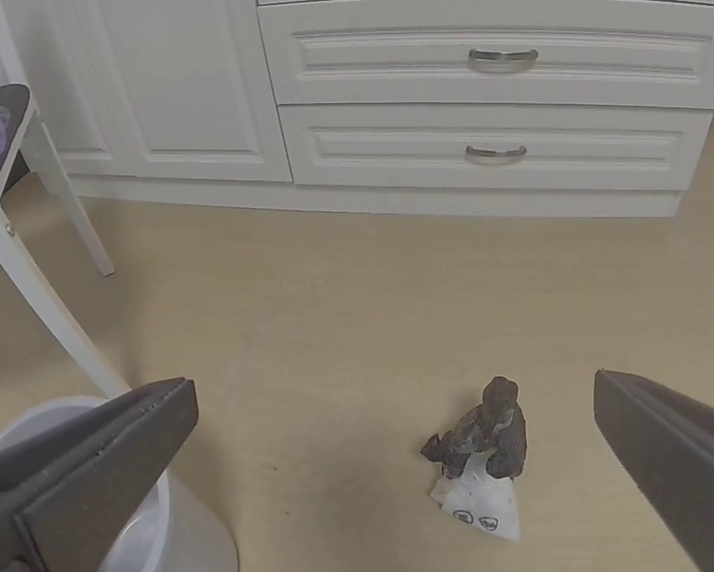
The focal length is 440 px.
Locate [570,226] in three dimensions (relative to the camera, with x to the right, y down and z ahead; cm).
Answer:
(42.6, -10.4, 81.2)

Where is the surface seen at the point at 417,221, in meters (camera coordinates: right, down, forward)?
(0.123, -0.128, 0.883)

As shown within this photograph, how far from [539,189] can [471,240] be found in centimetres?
16.4

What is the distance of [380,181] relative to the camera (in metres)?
0.83

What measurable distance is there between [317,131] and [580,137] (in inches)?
18.78

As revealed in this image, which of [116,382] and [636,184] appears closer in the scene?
[116,382]

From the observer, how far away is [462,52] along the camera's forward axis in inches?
23.48

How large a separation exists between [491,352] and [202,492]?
45.1cm

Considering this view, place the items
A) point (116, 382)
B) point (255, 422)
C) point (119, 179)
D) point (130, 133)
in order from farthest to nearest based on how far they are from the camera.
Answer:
point (119, 179) → point (130, 133) → point (255, 422) → point (116, 382)

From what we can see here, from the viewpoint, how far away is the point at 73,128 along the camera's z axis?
2.903ft

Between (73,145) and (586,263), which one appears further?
(73,145)

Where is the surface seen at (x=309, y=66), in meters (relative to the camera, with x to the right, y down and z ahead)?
(-0.085, -0.360, 0.667)

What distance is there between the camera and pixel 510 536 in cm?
47.8

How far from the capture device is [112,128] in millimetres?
859

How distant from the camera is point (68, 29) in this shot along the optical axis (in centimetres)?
68.7

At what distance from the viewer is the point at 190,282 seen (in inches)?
32.85

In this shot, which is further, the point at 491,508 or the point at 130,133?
the point at 130,133

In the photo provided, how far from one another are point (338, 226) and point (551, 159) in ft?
1.45

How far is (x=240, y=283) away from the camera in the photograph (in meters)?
0.82

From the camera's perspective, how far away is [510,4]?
1.721 ft

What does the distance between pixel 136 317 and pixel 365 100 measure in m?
0.57

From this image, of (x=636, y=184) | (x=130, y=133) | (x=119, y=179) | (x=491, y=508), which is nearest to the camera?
(x=491, y=508)

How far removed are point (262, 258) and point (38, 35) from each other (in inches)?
26.84
